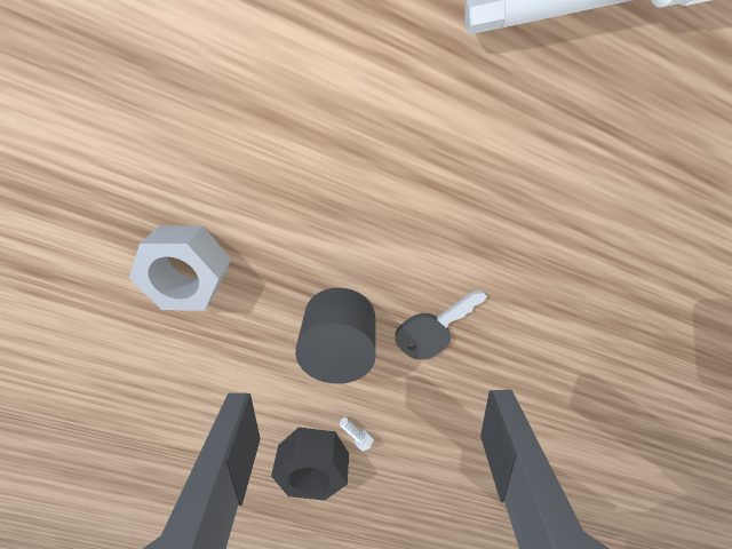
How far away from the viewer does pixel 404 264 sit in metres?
0.174

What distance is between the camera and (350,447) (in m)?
0.242

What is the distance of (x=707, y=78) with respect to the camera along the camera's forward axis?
134mm

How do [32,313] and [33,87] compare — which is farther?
[32,313]

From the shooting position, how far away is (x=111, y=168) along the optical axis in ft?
0.504

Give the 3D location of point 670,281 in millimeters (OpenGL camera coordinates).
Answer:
(138, -3, -177)

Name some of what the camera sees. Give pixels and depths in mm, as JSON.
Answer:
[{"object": "key", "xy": [432, 328], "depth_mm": 188}, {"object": "cap", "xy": [337, 336], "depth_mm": 161}, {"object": "bolt", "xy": [357, 434], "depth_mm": 225}, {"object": "nut", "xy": [170, 280], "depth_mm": 171}]

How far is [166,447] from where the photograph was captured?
0.803 feet

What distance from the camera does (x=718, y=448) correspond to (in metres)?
0.237

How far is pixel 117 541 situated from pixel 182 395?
192 mm

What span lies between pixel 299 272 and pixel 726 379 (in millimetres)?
231

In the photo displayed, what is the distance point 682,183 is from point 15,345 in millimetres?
319

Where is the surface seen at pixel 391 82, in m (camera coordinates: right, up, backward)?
(0.009, 0.067, -0.136)

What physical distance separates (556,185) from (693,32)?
0.199ft

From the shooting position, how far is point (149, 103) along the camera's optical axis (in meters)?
0.141

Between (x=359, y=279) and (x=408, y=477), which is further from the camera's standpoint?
(x=408, y=477)

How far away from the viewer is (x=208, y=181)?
156 mm

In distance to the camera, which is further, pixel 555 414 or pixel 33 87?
pixel 555 414
